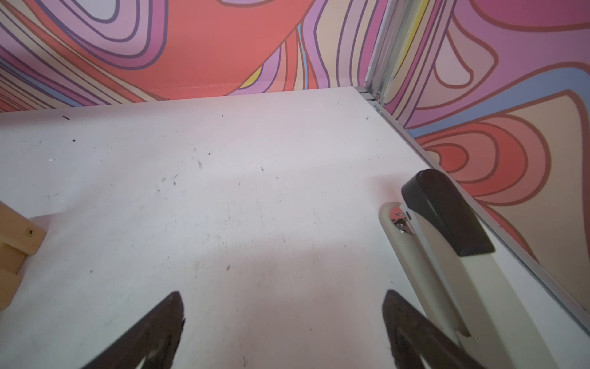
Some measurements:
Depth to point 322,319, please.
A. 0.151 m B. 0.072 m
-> A
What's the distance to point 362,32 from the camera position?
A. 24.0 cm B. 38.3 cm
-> B
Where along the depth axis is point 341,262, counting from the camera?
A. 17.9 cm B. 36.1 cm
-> A
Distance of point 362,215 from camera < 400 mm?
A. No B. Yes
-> B
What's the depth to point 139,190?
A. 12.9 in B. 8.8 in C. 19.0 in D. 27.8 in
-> B
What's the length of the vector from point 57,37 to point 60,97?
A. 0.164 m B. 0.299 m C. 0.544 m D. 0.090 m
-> D
